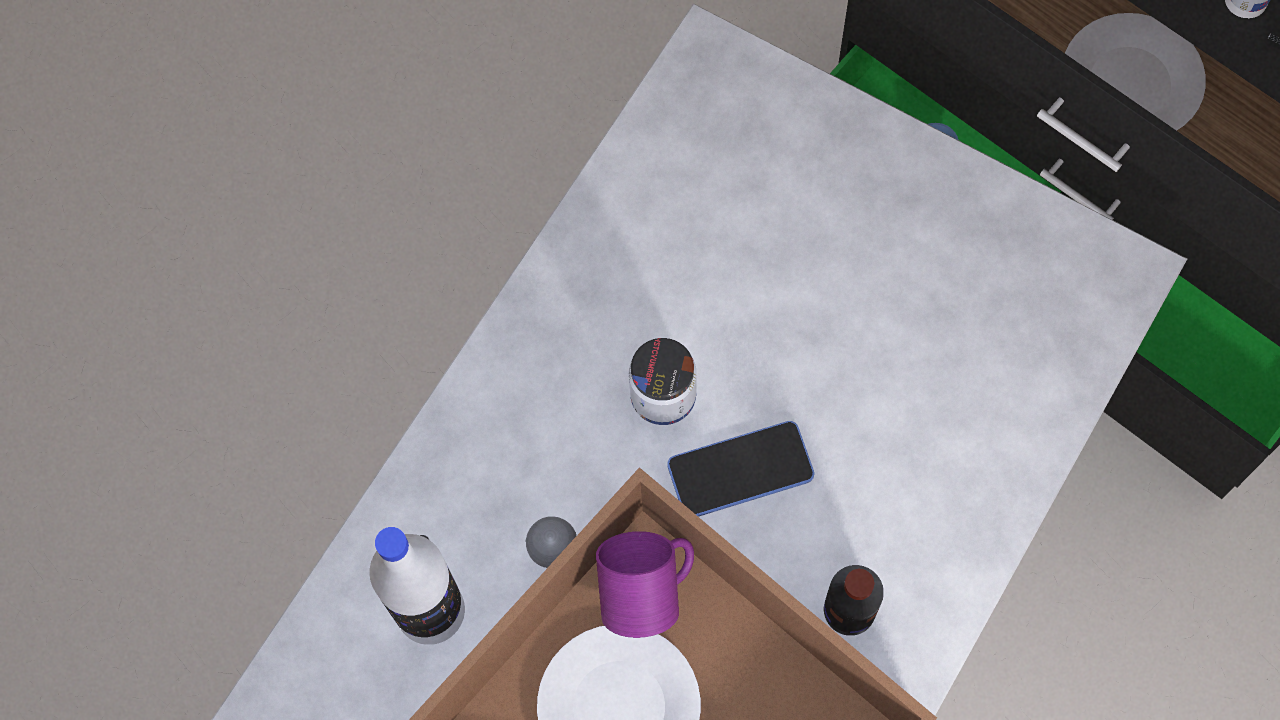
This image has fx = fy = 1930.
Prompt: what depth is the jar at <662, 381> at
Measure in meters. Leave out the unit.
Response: 2.09

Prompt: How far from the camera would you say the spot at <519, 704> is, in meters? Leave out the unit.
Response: 2.07

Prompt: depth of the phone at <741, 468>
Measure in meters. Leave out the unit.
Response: 2.15

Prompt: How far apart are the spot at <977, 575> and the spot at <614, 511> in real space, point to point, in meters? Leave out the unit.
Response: 0.41

